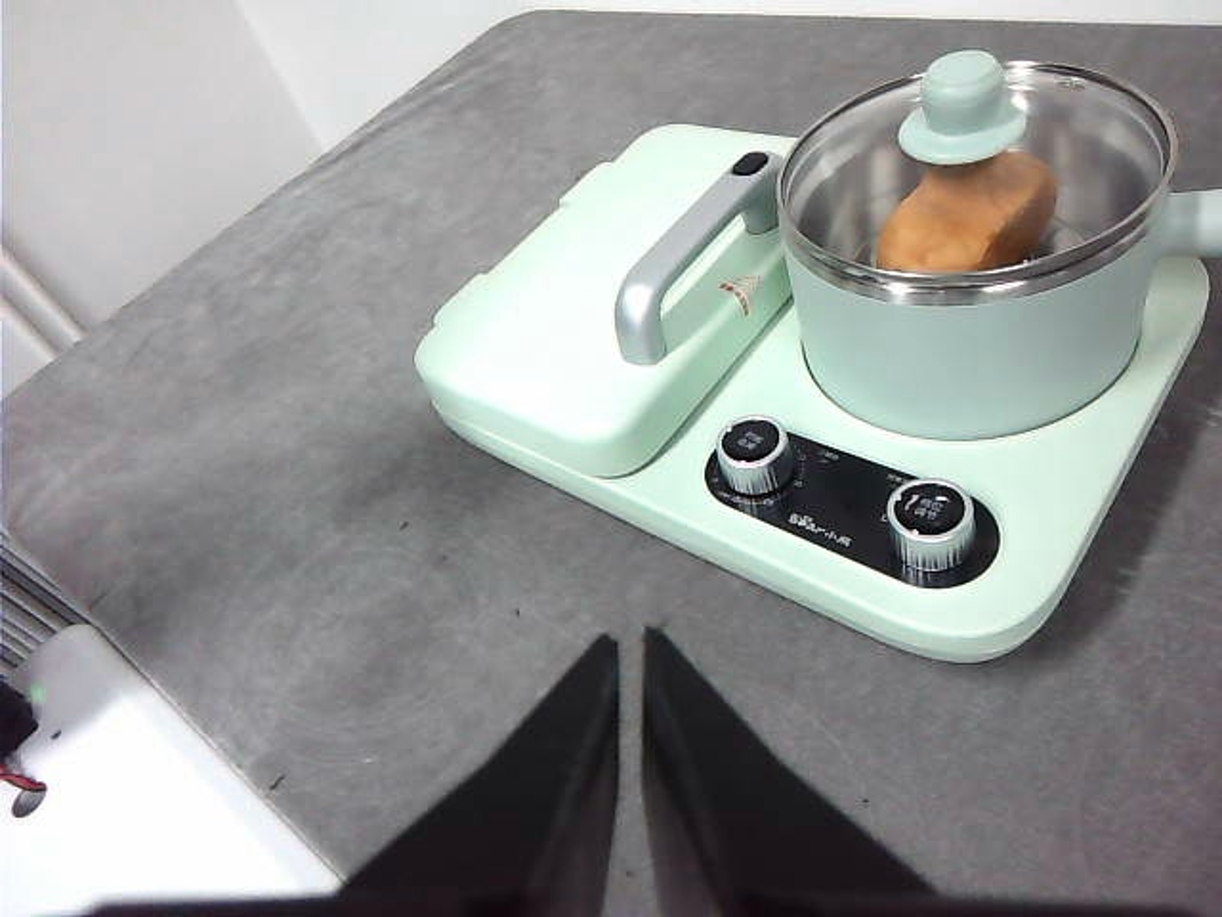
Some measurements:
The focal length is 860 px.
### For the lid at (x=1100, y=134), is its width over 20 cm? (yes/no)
No.

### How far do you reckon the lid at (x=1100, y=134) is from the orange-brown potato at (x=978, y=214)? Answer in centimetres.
6.8 cm.

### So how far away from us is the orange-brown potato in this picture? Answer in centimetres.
35.8 cm.

